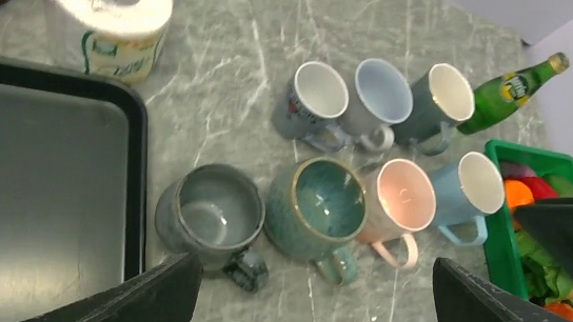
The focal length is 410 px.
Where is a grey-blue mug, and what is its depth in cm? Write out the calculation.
Position in the image: (443, 98)
Edges: (417, 150), (457, 69)
Size in the image = √((457 - 417)² + (150 - 69)²) = 90 px
Real size ≈ 11.9 cm
Depth = focal length · real size / size in the image = 410 · 11.9 / 90 = 54.2 cm
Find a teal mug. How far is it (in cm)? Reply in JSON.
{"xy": [315, 203], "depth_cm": 50.6}
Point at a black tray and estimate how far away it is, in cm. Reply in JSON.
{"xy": [72, 129], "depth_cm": 39.5}
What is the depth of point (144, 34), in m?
0.36
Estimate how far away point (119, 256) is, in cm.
38.7
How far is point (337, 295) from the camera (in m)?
0.50
